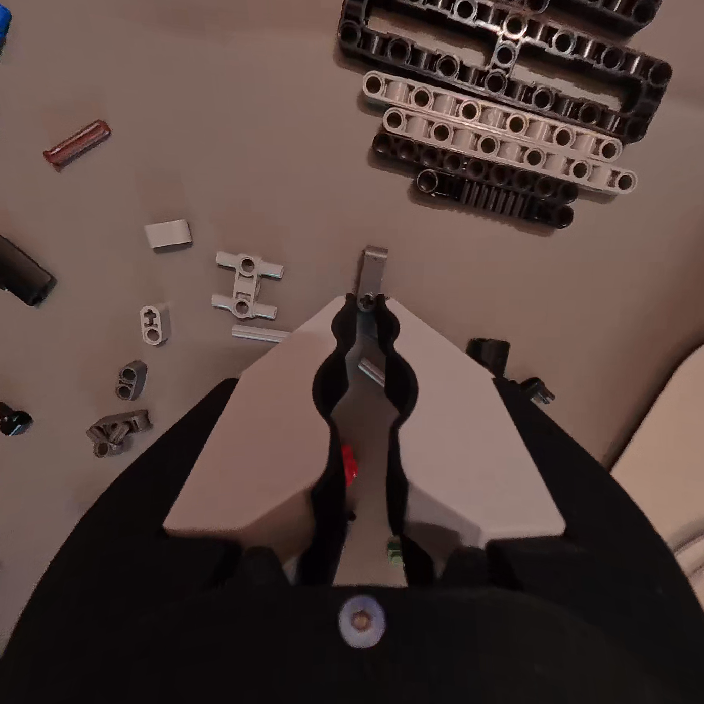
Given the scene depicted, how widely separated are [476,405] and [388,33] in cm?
11.6

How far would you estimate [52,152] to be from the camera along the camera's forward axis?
142mm

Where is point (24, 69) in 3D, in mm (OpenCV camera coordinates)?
(-110, -96, 139)

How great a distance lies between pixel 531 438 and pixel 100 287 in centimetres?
16.2

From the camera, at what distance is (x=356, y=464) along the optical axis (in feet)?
0.59

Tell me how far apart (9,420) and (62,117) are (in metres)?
0.12

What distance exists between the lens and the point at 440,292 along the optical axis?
0.15 metres

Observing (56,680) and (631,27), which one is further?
(631,27)

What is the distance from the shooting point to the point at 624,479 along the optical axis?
0.563 ft

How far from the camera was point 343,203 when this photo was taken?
147 mm

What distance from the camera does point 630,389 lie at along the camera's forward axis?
0.534 ft

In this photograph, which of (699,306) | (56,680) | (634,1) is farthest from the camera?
(699,306)

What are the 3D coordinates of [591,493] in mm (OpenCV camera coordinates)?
(41, 24, 69)

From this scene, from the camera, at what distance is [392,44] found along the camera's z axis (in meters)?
0.12

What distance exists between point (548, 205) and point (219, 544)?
0.459 feet

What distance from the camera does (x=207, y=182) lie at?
0.15 m

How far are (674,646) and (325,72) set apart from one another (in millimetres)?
162

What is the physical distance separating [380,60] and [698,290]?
14.2cm

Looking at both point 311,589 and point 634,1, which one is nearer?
point 311,589

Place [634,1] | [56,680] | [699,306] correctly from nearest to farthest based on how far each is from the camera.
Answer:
[56,680] → [634,1] → [699,306]

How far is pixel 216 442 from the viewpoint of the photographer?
7.9 cm

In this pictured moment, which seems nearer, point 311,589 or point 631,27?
point 311,589

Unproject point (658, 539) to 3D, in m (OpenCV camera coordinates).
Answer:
(0.047, 0.029, 0.061)
